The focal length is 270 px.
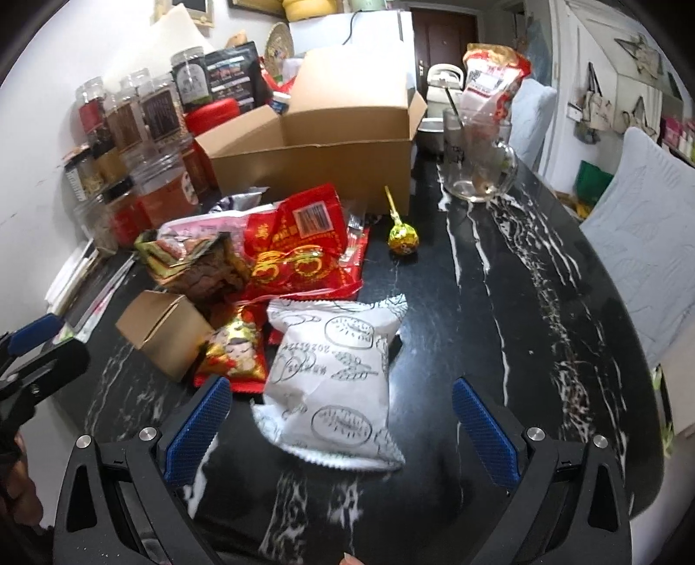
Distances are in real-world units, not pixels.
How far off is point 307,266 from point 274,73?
768 mm

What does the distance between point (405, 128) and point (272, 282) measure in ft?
1.276

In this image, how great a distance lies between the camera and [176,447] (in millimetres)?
60

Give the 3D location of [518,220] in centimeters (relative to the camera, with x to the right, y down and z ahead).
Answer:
(21.5, -9.4, 26.6)

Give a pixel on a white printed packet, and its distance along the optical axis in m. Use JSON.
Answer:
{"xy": [335, 383], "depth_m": 0.121}

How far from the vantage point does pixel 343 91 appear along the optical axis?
0.392m

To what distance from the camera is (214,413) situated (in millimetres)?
91

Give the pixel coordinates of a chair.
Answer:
(643, 244)

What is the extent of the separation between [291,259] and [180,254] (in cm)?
8.0

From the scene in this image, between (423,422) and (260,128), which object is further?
(260,128)

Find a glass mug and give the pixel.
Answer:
(478, 161)

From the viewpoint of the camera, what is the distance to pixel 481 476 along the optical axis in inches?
4.37

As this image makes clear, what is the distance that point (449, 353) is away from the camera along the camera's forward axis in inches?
6.62

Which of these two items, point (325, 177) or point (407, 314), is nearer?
point (407, 314)

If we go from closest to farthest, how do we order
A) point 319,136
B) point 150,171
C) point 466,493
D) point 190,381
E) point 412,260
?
point 466,493 → point 190,381 → point 412,260 → point 150,171 → point 319,136

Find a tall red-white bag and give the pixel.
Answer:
(491, 74)

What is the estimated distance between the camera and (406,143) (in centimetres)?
22.0

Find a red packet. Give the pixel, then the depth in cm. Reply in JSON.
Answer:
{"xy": [300, 252], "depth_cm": 18.6}

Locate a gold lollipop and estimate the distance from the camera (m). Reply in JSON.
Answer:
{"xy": [402, 237], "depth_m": 0.221}

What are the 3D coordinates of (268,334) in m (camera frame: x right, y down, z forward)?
(-0.053, 0.027, 0.186)

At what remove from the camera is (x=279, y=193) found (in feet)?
0.942

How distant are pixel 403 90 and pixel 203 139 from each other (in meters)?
0.350

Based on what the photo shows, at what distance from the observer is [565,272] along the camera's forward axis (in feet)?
0.667
